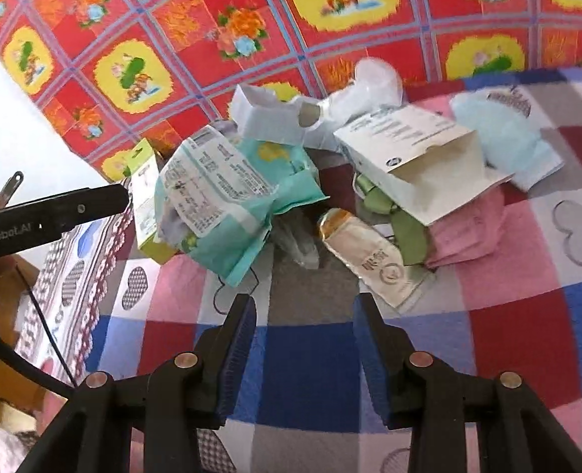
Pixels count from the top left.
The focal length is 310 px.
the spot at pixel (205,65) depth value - 32.7 centimeters
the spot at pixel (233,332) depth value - 9.8 centimeters
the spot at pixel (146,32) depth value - 28.2 centimeters
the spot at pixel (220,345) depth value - 9.1 centimeters
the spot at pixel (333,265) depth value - 23.9 centimeters
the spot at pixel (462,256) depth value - 18.7 centimeters
